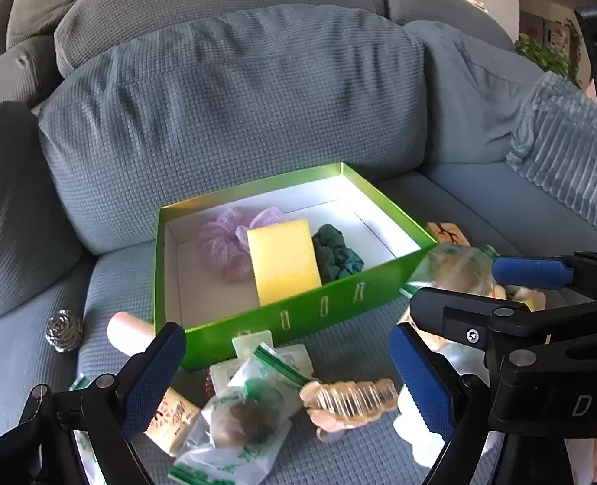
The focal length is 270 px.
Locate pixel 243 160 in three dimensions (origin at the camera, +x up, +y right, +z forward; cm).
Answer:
(10.6, -7.0, 32.8)

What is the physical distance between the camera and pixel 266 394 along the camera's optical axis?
0.525 ft

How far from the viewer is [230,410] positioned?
146 millimetres

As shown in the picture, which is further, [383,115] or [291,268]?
[383,115]

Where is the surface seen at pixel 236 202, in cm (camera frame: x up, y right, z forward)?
(5.6, -8.5, 35.9)

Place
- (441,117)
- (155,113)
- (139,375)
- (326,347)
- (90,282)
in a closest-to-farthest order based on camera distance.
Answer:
(139,375), (326,347), (155,113), (90,282), (441,117)

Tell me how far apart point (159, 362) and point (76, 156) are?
33.0 cm

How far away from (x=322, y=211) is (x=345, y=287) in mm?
199

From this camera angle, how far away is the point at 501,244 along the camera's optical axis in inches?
14.01

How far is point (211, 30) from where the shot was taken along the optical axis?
0.286m

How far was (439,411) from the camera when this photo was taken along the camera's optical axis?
0.062 m

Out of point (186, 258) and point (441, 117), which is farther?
point (441, 117)

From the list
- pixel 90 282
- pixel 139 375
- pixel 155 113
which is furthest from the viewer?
pixel 90 282

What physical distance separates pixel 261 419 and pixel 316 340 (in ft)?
0.356

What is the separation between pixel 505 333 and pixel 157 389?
0.111 meters

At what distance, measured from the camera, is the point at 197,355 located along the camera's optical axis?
0.208m

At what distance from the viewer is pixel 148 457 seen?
0.152 metres

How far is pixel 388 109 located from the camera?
37.5 cm

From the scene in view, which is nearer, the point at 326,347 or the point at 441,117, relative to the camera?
the point at 326,347

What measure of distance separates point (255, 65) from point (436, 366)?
377mm

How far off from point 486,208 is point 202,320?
532mm

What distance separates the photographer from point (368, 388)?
0.607 ft

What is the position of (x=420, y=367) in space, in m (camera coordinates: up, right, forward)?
(-0.043, 0.043, 0.080)
